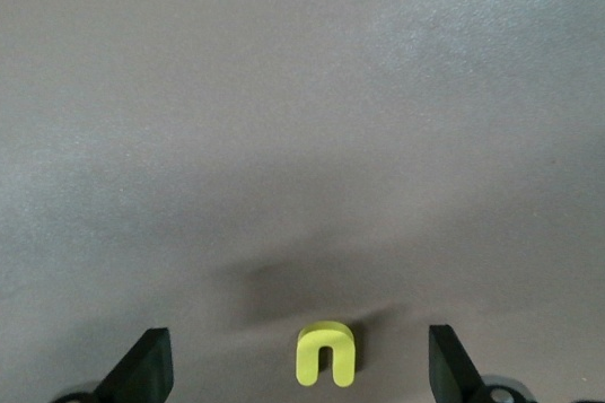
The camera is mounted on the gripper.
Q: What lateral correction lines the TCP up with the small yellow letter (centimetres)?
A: Right: 0.7cm
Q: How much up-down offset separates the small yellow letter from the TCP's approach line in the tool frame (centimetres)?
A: Down: 0.5cm
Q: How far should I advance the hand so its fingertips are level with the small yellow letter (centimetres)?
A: 0.7cm
